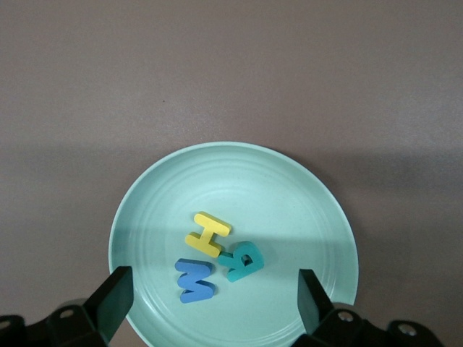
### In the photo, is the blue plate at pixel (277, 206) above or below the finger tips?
In the photo, the blue plate at pixel (277, 206) is above the finger tips.

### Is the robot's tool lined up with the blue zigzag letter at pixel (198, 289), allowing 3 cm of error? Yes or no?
no

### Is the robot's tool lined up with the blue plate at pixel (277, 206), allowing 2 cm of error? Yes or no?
no

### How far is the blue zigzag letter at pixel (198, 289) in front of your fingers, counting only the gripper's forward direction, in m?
It's 0.076 m.

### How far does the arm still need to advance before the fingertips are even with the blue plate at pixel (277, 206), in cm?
Roughly 7.0 cm.

